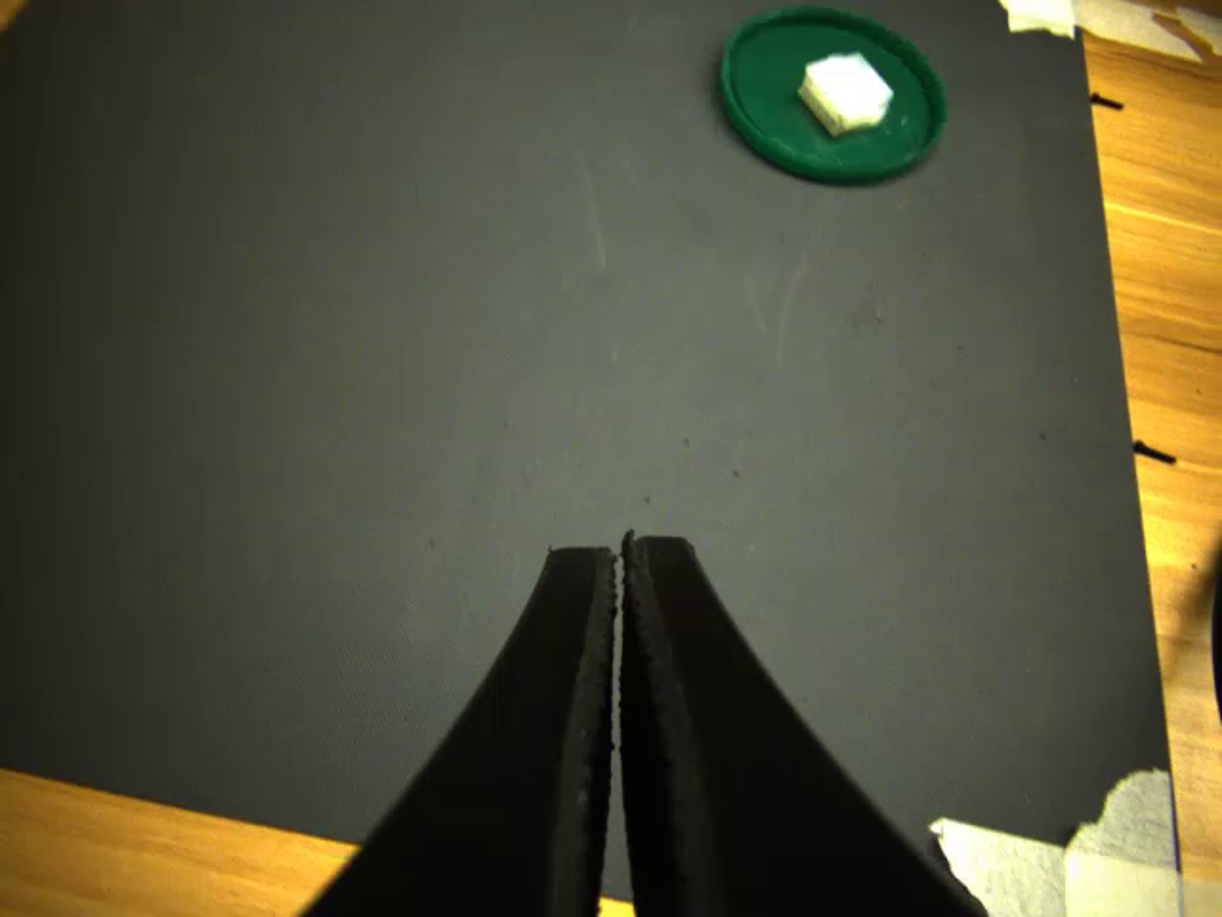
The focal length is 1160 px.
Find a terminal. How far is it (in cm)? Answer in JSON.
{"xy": [842, 88], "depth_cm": 42.6}
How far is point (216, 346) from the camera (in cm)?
35.4
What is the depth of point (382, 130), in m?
0.40
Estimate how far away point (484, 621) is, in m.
0.32
